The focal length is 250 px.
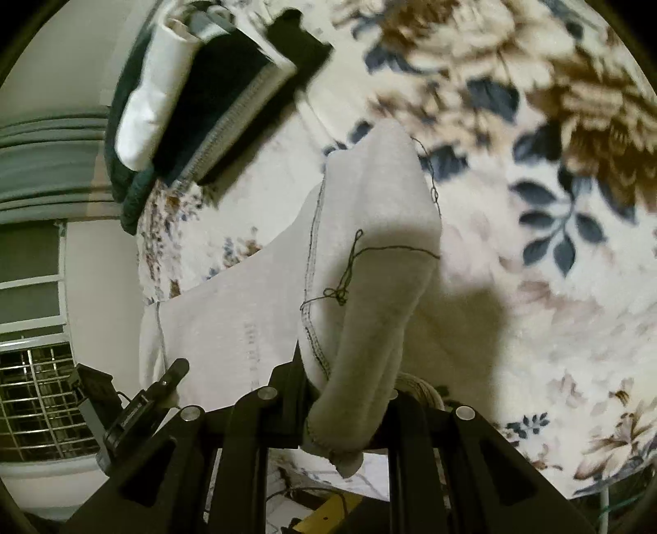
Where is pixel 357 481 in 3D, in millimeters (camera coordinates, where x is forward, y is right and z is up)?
(326, 50, -340)

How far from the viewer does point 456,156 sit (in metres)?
0.173

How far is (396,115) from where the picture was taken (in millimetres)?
204

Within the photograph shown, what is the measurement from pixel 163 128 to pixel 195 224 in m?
0.294

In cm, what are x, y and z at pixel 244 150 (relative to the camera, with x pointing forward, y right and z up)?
(38.1, -14.4, 22.3)

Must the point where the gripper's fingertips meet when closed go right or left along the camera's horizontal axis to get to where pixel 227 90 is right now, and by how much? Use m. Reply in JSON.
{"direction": "left", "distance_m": 0.126}

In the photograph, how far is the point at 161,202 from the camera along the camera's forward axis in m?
0.755

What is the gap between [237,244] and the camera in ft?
1.330

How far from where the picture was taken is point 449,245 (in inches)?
7.47

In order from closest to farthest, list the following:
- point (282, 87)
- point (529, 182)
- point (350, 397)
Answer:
point (350, 397) < point (529, 182) < point (282, 87)

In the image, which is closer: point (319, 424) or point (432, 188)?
point (319, 424)

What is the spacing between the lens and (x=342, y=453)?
63 mm

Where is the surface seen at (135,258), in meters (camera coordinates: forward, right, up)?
(1.214, -1.174, 0.132)

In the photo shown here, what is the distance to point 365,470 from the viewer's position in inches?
12.38

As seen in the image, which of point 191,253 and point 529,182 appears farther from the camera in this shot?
point 191,253

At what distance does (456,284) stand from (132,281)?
159.5 cm

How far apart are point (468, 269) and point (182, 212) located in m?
0.677

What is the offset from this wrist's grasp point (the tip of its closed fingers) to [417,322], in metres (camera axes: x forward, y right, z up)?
(0.086, 0.079, -0.002)

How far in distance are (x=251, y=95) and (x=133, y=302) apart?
4.614 feet

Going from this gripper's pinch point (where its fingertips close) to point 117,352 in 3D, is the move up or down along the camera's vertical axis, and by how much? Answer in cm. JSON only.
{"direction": "down", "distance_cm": 36.1}

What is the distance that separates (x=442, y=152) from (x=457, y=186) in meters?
0.034

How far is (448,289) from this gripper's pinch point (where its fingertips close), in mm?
122

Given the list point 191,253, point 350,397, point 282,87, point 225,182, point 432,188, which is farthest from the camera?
point 191,253

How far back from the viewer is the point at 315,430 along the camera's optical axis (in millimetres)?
62

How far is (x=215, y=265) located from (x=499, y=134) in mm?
497

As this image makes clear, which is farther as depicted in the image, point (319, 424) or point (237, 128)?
point (237, 128)

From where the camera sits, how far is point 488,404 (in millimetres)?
178
